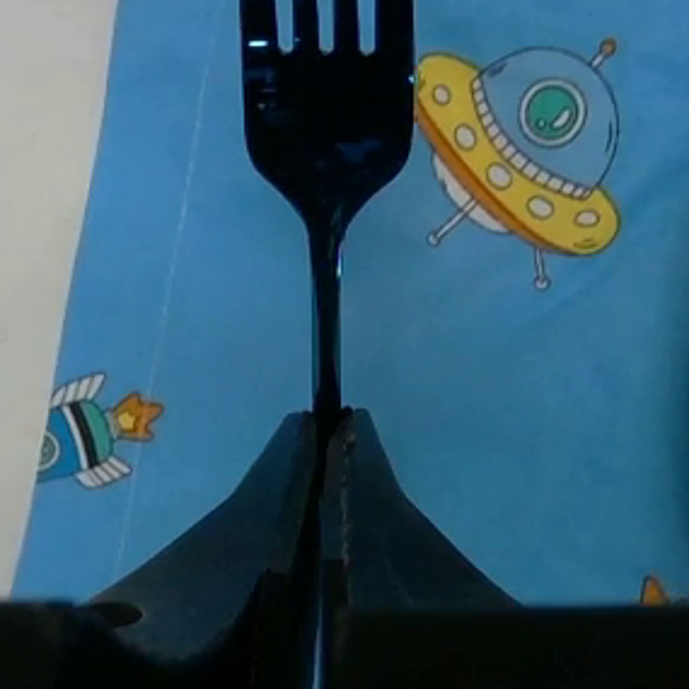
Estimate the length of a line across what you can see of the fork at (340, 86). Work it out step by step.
Actual span ~ 2.4 cm
Edges: (245, 91), (412, 83)
Span in the image = sqrt((412 - 245)**2 + (91 - 83)**2) = 167 px
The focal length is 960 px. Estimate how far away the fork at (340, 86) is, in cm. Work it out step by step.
Depth = focal length * actual span / span in the image = 960 * 2.4 / 167 = 13.8 cm
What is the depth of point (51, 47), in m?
0.245
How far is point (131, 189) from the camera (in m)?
0.237
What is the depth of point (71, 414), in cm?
24.4
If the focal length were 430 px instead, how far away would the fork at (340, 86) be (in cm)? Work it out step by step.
Depth = focal length * actual span / span in the image = 430 * 2.4 / 167 = 6.2 cm
